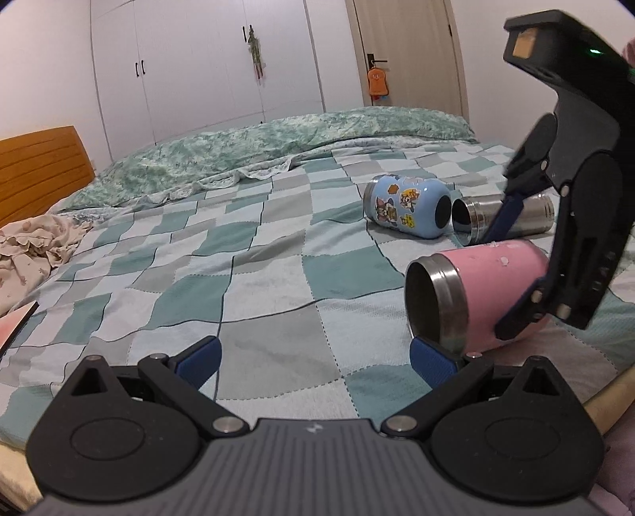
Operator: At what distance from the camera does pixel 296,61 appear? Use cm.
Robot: Roughly 178.3 centimetres
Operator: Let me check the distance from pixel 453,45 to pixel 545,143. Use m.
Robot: Roughly 2.589 metres
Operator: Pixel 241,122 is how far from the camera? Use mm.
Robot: Roughly 1954 millimetres
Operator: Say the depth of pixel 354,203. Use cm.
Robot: Roughly 54.1 centimetres
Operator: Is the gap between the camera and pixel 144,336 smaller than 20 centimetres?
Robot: No
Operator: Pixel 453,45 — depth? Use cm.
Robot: Roughly 177.0 centimetres
